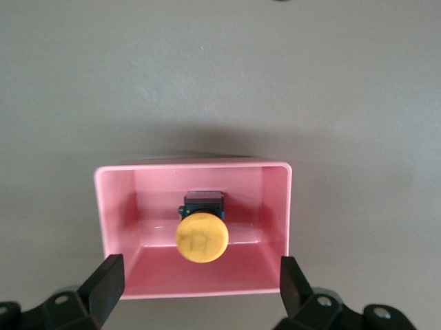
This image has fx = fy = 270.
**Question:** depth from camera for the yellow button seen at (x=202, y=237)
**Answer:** 19.2 cm

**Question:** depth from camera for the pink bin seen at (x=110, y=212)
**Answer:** 20.5 cm

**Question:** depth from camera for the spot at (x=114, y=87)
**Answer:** 24.8 cm

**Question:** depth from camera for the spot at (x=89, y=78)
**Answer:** 24.6 cm

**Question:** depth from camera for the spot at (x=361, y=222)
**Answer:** 28.8 cm

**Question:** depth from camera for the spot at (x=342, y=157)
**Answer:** 27.3 cm

